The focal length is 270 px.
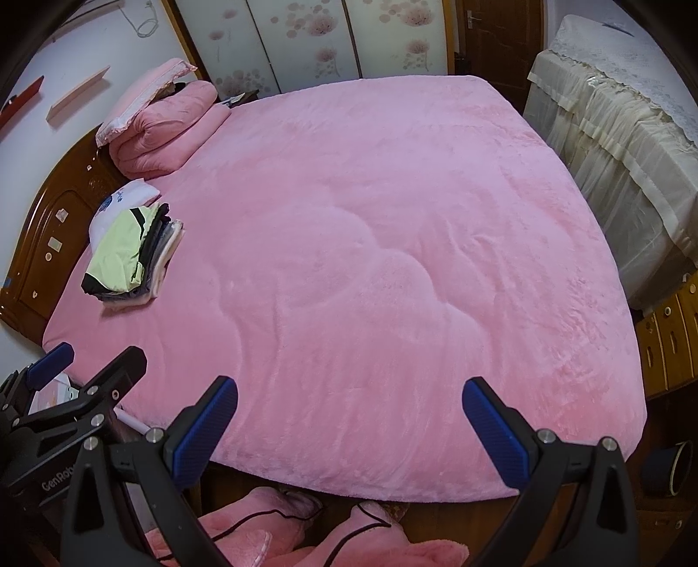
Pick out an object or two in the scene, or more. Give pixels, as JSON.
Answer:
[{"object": "cream lace cover", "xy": [611, 131]}]

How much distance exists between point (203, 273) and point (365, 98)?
90.4cm

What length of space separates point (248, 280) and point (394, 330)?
0.945 ft

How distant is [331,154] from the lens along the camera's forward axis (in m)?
0.661

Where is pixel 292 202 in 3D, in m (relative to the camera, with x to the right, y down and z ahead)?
(-0.132, -0.220, 0.583)

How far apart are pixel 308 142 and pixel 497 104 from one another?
2.412ft

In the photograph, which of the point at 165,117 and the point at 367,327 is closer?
the point at 367,327

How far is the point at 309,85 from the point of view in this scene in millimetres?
1574

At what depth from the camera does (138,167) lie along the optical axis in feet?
2.974

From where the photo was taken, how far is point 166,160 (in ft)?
3.010

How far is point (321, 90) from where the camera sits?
101.6 cm

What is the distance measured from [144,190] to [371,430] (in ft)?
3.892

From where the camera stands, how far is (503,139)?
57.1 centimetres

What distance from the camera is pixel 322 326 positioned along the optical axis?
16.12 inches

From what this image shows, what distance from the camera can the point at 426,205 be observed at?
48.8 cm

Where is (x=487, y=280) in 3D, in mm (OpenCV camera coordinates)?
(224, -27, 387)

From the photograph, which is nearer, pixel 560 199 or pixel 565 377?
pixel 565 377

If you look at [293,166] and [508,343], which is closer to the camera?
[508,343]
